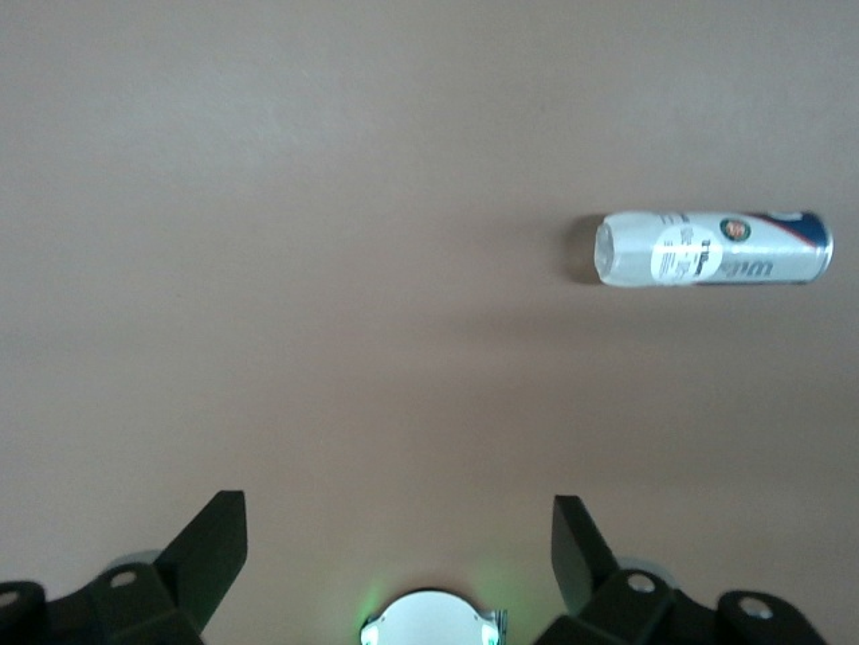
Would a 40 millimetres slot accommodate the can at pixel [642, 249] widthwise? no
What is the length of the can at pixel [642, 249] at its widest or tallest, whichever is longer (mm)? about 229 millimetres
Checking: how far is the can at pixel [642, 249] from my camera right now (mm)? about 500 millimetres
